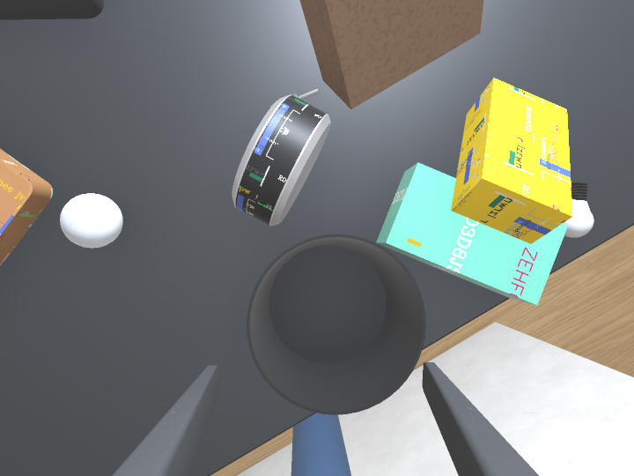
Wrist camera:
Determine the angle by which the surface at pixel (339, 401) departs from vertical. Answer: 1°
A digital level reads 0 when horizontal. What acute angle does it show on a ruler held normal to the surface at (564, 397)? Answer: 0°
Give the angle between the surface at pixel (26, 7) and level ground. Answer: 90°
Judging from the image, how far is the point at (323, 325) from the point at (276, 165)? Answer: 14 cm
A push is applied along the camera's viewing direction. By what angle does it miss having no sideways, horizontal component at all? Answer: 3°
